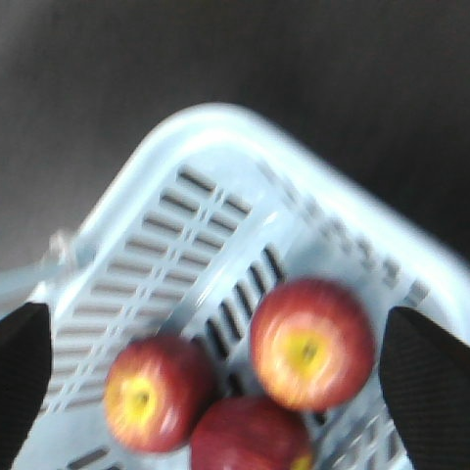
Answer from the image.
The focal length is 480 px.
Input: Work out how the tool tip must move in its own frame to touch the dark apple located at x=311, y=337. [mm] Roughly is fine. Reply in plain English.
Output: The TCP reaches the dark apple located at x=311, y=337 after a tool-frame translation of 54 mm right, 99 mm down and 144 mm forward.
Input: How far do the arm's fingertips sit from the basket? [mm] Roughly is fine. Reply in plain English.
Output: Distance from the claw tips to the basket is estimated at 191 mm.
